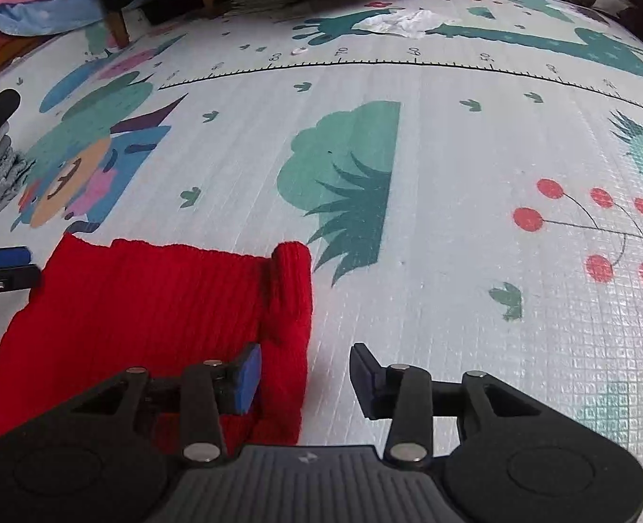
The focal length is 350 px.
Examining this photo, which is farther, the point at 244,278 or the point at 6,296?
the point at 6,296

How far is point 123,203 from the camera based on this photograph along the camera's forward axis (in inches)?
12.08

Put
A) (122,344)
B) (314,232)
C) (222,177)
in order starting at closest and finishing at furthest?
1. (122,344)
2. (314,232)
3. (222,177)

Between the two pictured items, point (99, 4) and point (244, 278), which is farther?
point (99, 4)

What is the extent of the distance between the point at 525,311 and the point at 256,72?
1.429ft

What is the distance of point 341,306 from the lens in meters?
0.204

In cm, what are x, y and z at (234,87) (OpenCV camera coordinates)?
(-11.1, -22.9, 41.3)

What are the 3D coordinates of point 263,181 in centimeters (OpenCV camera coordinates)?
(-4.8, -6.6, 28.3)

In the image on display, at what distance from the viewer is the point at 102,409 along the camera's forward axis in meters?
0.069

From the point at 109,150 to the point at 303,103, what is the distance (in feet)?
0.872

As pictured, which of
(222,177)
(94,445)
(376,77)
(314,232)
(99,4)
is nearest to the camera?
(94,445)

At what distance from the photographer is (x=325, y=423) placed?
0.161 m

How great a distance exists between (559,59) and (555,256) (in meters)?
0.402

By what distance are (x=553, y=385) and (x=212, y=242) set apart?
24.4 cm

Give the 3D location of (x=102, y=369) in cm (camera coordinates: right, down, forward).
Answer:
(-12.6, 6.3, 16.9)

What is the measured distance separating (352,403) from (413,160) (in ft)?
0.628

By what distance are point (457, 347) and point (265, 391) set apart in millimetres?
104

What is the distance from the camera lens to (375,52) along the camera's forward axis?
16.29 inches

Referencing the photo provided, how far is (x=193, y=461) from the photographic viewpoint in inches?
2.05

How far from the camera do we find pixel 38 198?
1.224ft

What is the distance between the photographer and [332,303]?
20.6cm

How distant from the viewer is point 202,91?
429 mm

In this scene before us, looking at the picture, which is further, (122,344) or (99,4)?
(99,4)
